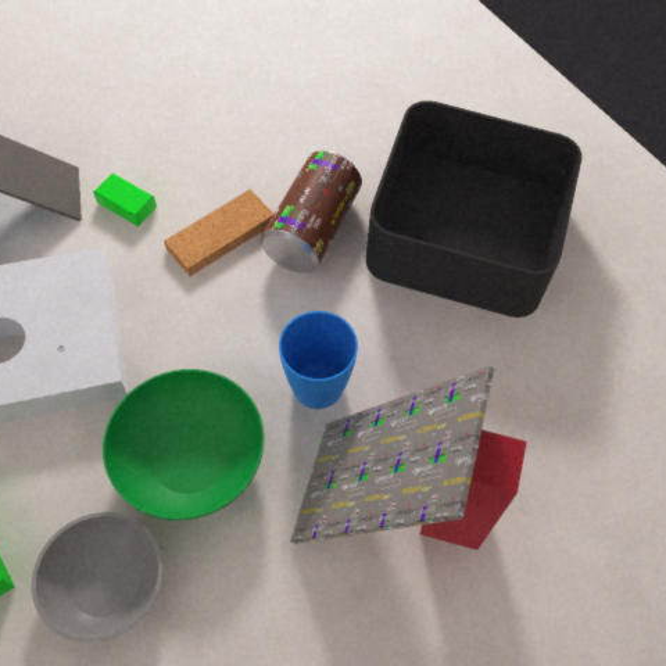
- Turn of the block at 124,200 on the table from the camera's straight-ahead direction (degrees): 59
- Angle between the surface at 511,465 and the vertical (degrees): 90
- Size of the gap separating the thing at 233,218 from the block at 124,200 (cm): 4.2
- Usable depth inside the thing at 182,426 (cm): 4.2
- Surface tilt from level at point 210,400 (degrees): 42
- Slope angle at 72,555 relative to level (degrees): 39
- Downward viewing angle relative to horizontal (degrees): 62
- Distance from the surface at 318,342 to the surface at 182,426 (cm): 15.2
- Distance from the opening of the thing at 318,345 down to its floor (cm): 8.6
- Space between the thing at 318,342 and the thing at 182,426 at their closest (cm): 3.7
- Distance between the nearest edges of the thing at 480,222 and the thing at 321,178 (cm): 2.6
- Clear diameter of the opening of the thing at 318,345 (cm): 6.7
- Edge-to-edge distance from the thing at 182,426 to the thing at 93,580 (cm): 0.9
